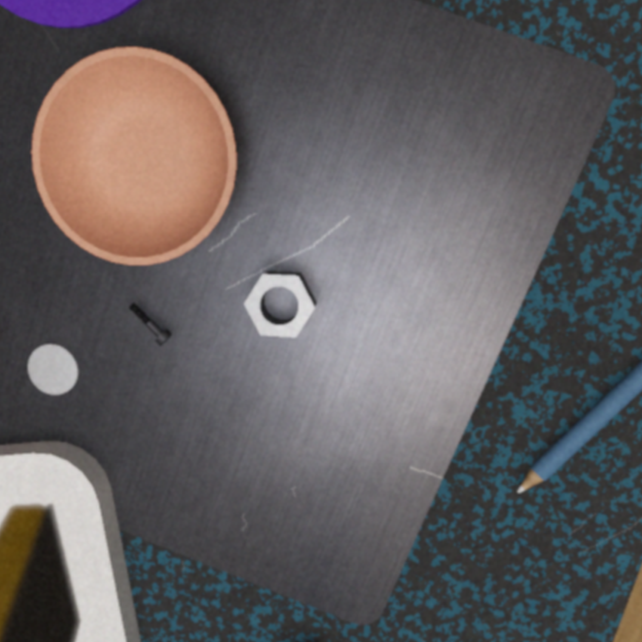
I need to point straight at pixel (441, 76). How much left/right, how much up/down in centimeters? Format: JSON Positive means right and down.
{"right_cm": 6.1, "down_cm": -1.3}
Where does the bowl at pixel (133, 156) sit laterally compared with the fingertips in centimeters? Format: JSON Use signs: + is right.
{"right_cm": -6.5}
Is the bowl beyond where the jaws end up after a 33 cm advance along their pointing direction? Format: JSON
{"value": false}
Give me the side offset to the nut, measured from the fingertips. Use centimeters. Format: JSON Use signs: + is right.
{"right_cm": -0.8}
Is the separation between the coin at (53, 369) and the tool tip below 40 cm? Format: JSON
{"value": true}
